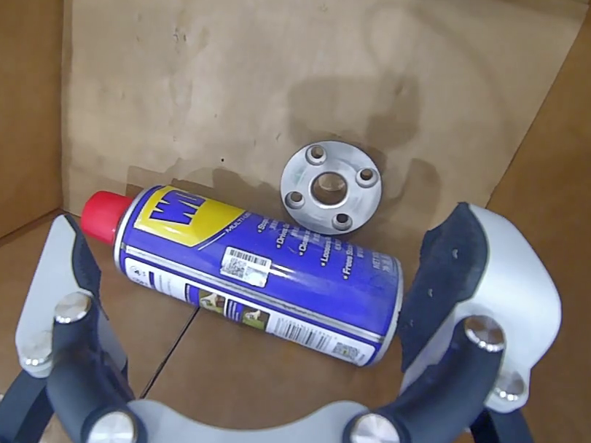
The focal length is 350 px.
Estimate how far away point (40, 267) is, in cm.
9.5
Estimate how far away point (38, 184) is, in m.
0.252
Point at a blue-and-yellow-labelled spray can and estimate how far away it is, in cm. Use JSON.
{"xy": [328, 294], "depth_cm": 17.7}
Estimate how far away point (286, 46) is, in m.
0.193
